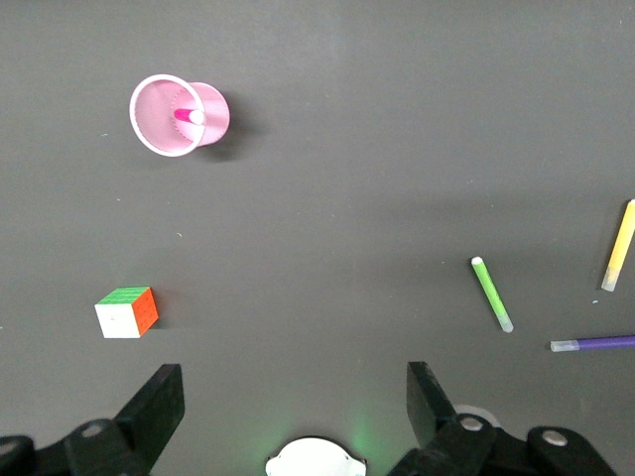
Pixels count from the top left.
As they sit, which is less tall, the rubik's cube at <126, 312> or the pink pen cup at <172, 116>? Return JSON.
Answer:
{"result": "rubik's cube"}
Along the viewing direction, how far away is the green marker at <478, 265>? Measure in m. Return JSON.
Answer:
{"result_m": 0.54}
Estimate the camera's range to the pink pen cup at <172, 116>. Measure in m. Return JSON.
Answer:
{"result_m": 0.52}
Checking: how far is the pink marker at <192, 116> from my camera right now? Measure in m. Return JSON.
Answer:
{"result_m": 0.50}
